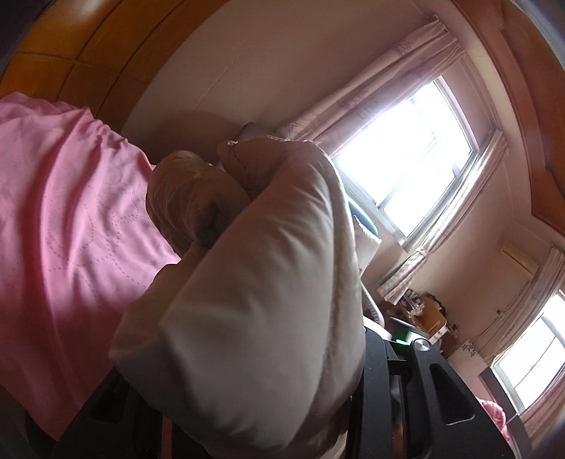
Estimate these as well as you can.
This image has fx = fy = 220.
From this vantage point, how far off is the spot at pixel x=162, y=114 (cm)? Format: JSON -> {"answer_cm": 121.7}
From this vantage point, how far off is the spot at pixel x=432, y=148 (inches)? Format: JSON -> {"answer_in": 59.9}
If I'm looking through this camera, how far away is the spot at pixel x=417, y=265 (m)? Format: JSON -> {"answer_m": 1.692}
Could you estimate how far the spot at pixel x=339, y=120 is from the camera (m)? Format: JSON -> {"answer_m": 1.251}
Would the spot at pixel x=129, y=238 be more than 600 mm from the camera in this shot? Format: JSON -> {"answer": false}
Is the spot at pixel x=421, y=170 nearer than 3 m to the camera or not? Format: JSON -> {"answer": true}
